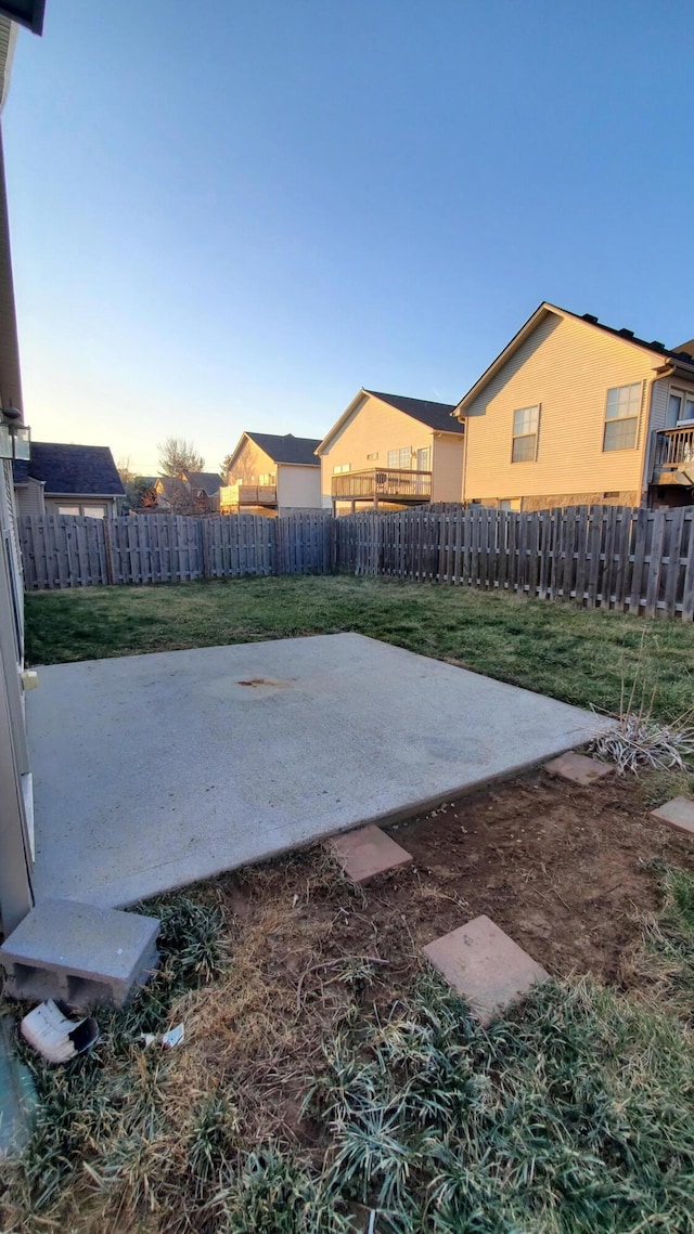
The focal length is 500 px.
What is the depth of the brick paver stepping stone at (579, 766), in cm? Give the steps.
Edge pixels: (545, 766), (613, 769)
True span ≈ 36.0 cm
Apparent span = √((613 − 545)² + (769 − 766)²) = 68 px
Distance = focal length × true span / apparent span = 500 × 36.0 / 68 = 264.7 cm
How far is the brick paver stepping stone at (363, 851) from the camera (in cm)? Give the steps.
Edge pixels: (325, 845), (412, 860)
True span ≈ 34.1 cm
Apparent span = √((412 − 325)² + (860 − 845)²) = 88 px
Distance = focal length × true span / apparent span = 500 × 34.1 / 88 = 193.8 cm
